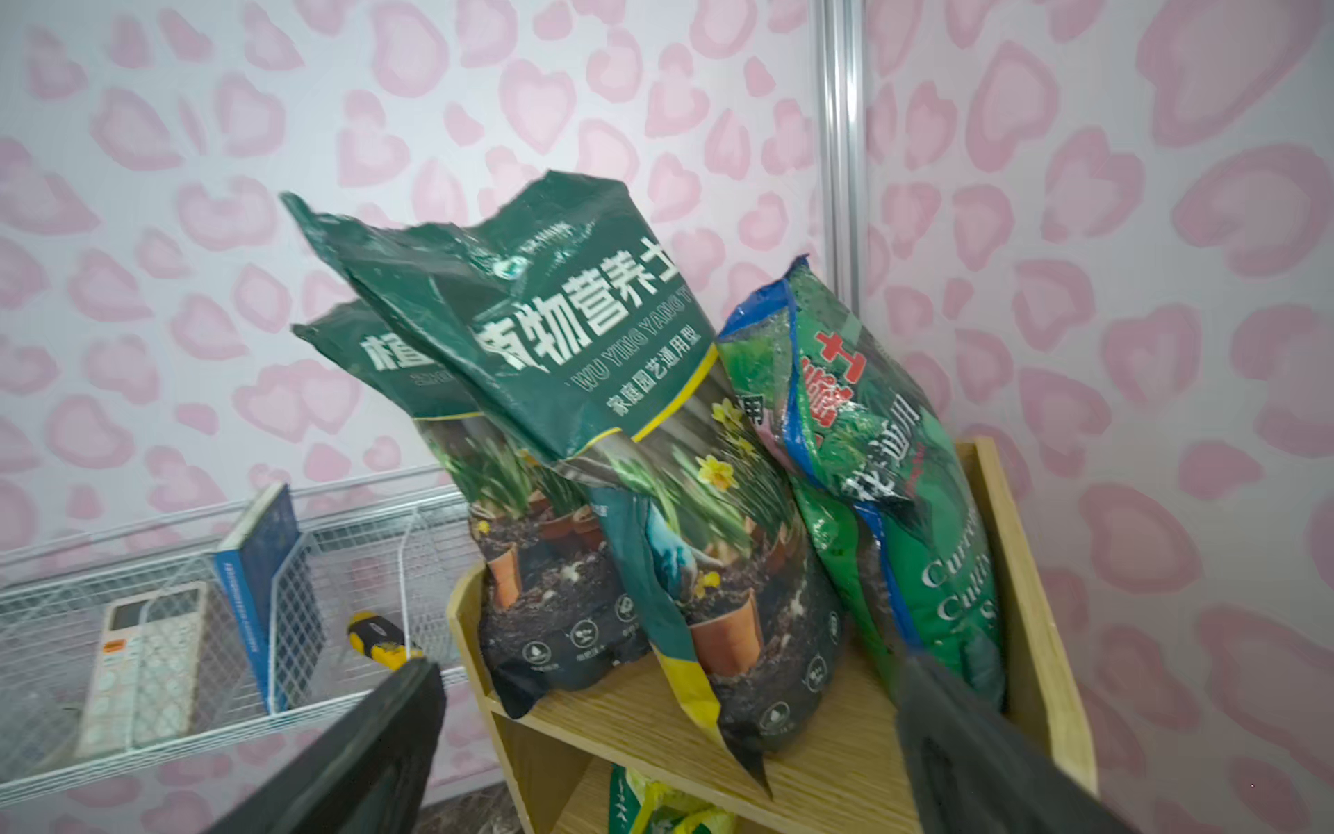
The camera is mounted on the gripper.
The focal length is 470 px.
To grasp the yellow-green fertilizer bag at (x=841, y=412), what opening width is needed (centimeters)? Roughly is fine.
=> Roughly 9cm.
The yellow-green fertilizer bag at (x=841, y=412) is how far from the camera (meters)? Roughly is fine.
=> Its depth is about 0.23m.
